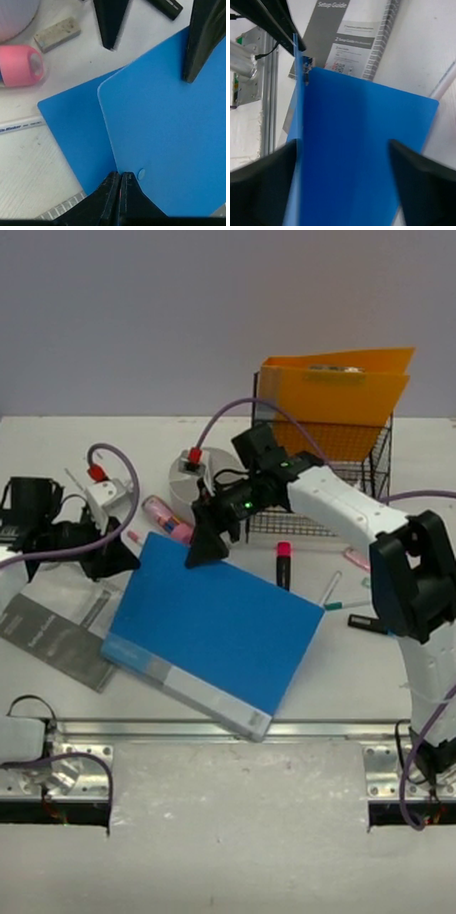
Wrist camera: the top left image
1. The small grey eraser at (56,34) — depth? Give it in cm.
30.1 centimeters.
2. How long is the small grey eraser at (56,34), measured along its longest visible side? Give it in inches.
2.2 inches.
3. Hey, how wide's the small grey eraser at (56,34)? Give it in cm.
2.3 centimeters.
